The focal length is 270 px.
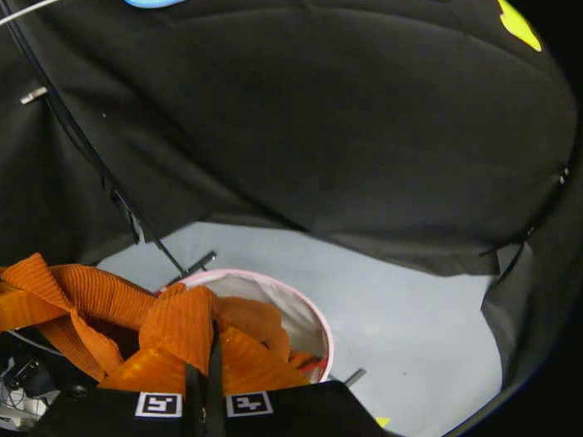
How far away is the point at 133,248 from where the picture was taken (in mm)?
1039

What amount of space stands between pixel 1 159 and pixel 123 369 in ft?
3.30

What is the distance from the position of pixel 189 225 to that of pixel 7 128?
2.953 feet

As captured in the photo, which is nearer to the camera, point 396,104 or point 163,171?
point 396,104

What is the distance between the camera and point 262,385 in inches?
3.28

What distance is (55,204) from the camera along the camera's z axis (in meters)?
0.74

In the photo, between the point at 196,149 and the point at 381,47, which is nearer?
the point at 381,47

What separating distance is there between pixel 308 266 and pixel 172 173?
64.5 centimetres

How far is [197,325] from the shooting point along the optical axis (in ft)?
0.40

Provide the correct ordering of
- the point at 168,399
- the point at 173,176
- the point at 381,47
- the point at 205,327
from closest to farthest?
the point at 168,399, the point at 205,327, the point at 381,47, the point at 173,176

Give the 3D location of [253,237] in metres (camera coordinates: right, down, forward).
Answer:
(-0.148, 0.086, 1.045)

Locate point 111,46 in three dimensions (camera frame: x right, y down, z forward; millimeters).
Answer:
(-456, -567, 472)

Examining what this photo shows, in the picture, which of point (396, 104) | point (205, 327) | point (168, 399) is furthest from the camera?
point (396, 104)

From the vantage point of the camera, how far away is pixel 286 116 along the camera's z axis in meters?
0.62

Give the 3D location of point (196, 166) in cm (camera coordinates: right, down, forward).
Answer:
(-32.6, -21.1, 87.5)

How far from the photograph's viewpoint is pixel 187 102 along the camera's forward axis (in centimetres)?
63.0

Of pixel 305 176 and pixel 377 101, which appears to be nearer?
pixel 377 101

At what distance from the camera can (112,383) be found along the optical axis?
0.07m

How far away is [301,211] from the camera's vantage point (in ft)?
2.95

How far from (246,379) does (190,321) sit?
0.167 ft

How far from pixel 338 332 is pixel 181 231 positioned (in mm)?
802

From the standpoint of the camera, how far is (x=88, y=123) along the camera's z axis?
27.13 inches

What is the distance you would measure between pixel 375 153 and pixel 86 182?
107.8 centimetres
